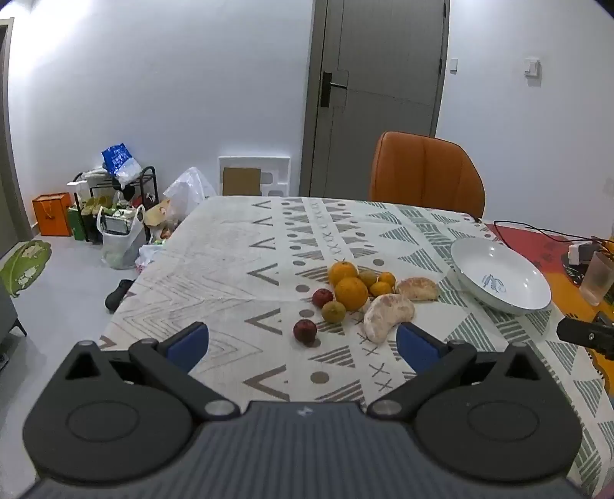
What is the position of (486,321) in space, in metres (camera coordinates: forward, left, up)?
(0.346, -0.263, -0.094)

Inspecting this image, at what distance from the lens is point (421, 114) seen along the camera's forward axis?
1646mm

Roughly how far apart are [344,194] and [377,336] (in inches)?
67.13

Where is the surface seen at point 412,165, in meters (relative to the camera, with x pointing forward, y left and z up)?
(0.894, -0.370, 0.313)

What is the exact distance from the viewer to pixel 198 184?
5.292 feet

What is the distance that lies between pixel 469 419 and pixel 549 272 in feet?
2.311

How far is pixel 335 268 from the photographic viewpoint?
38.5cm

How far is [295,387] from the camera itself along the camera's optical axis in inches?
10.05

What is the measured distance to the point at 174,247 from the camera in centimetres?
44.4

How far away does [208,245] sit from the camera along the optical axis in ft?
1.496

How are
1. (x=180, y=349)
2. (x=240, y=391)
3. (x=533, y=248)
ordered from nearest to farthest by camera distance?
1. (x=180, y=349)
2. (x=240, y=391)
3. (x=533, y=248)

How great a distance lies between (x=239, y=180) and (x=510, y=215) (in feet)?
5.197

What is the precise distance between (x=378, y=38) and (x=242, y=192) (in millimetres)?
1367

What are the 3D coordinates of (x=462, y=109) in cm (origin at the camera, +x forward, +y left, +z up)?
(135.7, -94.9, 88.5)

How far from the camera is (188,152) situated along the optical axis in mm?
1701

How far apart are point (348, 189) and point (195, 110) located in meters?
1.153

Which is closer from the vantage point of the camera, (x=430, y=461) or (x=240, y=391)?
(x=430, y=461)

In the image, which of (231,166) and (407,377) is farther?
(231,166)

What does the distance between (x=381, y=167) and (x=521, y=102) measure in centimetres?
87.1

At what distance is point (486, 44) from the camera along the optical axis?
98.1cm

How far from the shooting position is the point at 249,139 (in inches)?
66.86

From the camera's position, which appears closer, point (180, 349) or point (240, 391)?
point (180, 349)

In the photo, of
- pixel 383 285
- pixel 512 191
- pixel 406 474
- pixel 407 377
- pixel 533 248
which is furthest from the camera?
pixel 512 191
